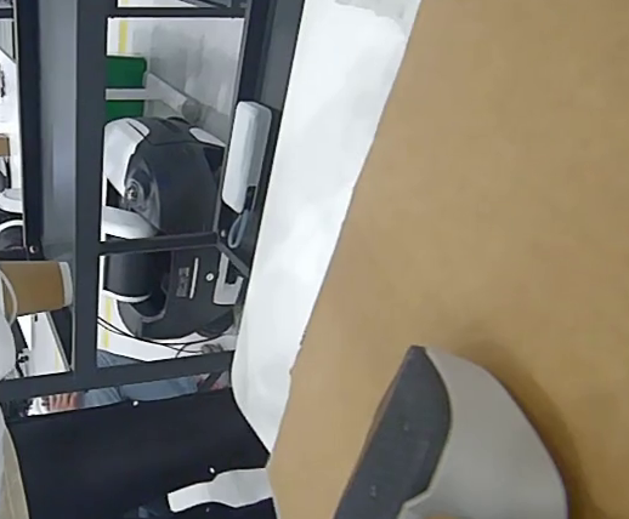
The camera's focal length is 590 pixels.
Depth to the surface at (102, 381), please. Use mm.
628 mm.
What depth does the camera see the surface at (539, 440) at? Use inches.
3.6 in.
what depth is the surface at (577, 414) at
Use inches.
3.7 in.
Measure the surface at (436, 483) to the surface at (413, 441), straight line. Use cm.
1.0 cm.
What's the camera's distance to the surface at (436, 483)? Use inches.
3.3 in.
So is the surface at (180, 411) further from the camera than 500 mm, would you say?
Yep.
